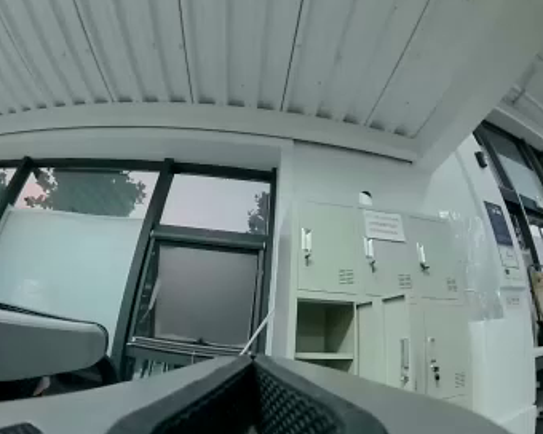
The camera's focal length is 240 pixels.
Find the depth of point (x=79, y=125). In feet, please. Format: JSON Answer: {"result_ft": 5.6}
Looking at this photo, is point (x=256, y=256) or point (x=235, y=327) farther from where the picture was taken? Format: JSON Answer: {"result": "point (x=256, y=256)"}
Let me know the depth of point (x=283, y=118). In feet, please. Format: JSON Answer: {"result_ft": 6.2}
